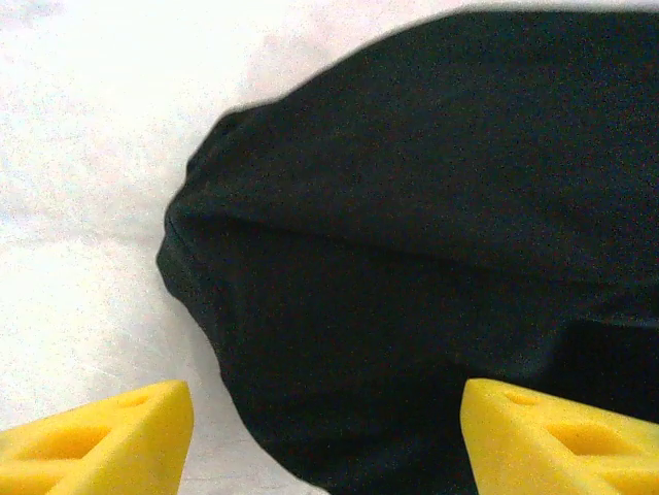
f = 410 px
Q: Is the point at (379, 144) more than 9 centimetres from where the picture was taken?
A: Yes
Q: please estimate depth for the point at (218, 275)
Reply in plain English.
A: Maybe 13.7 centimetres.
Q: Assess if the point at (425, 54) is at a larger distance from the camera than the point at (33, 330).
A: No
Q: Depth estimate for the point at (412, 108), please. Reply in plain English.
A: Roughly 13.2 centimetres.
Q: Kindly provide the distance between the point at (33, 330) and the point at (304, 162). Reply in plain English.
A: I get 13.3 centimetres.
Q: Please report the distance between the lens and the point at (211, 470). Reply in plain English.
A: 18.0 centimetres.
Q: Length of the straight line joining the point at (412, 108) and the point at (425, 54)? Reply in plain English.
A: Around 2.5 centimetres.
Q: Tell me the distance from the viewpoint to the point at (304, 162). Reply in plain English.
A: Approximately 13.4 centimetres.
